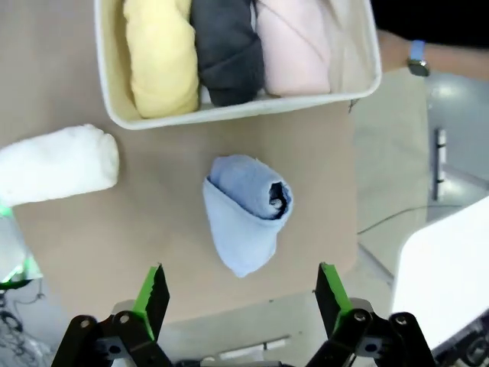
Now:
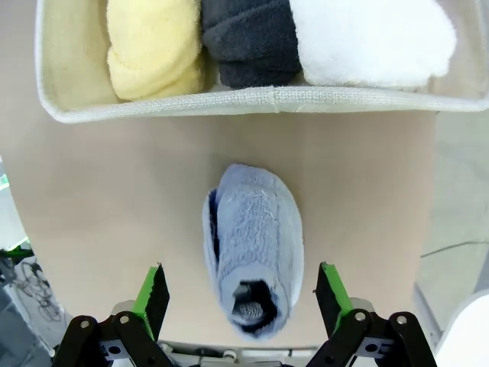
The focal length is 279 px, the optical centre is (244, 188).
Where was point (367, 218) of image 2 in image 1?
[312, 181]
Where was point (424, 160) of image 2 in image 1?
[344, 135]
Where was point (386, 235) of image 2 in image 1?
[328, 191]
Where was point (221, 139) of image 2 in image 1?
[206, 141]
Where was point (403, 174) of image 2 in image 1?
[331, 147]
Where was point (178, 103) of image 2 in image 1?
[215, 114]
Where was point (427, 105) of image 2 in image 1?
[336, 101]
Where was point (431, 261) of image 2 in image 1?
[374, 233]
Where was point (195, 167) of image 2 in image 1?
[189, 164]
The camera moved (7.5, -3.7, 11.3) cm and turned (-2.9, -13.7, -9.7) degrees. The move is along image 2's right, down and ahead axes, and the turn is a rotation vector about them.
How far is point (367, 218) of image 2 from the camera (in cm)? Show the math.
Match in image 1: (312, 181)
Lens distortion: too large to triangulate
Depth ≈ 27.9 cm
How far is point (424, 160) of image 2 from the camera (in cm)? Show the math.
Match in image 1: (344, 135)
Lens distortion: too large to triangulate
Depth ≈ 24.8 cm
